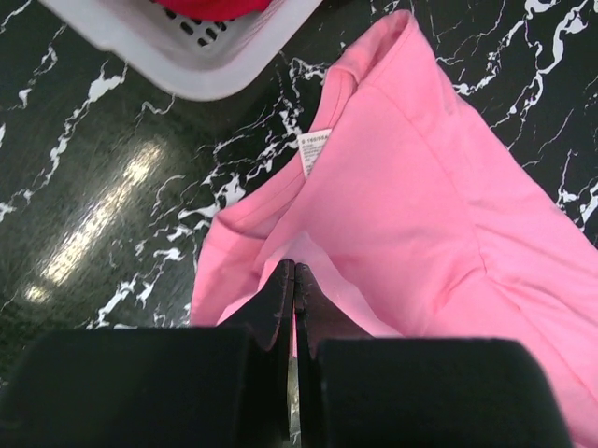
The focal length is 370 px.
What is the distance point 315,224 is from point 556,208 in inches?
9.65

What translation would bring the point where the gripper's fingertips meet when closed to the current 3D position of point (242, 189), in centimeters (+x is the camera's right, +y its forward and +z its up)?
(-4.6, 15.2, 5.1)

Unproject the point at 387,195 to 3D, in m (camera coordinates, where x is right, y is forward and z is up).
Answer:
(0.077, 0.323, 0.028)

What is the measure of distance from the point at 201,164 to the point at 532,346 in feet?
1.258

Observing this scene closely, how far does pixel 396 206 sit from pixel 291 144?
10.9 cm

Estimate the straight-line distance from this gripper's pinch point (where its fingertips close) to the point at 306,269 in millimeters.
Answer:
14

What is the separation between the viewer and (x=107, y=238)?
11.30 inches

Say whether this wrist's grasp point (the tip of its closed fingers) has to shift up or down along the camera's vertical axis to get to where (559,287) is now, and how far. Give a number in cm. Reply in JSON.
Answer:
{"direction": "down", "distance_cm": 4.4}

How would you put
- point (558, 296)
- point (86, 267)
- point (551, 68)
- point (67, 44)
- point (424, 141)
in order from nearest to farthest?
point (67, 44), point (86, 267), point (424, 141), point (551, 68), point (558, 296)

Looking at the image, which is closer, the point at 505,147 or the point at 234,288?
the point at 234,288

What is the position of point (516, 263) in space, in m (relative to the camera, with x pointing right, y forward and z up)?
(0.215, 0.359, -0.036)

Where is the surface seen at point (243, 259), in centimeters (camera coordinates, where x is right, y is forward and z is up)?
(-4.7, 29.9, -2.7)

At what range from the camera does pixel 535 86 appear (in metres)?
0.339

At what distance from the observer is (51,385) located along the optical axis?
0.031 metres

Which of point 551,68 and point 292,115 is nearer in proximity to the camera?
point 292,115

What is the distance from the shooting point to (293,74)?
293 millimetres

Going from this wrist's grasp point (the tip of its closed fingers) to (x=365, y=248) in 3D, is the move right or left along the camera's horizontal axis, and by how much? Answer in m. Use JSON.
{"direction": "right", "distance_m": 0.061}

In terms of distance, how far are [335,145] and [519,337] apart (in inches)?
11.13

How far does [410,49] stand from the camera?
28.5 centimetres

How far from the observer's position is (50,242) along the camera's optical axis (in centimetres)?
27.9

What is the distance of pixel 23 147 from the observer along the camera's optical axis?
264 millimetres

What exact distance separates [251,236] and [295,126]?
9.8 centimetres

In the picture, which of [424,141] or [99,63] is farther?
[424,141]

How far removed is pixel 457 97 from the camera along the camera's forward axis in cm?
31.7

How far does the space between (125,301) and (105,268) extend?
0.103 feet

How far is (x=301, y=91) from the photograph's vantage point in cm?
29.7

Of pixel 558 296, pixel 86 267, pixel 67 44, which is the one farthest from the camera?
pixel 558 296
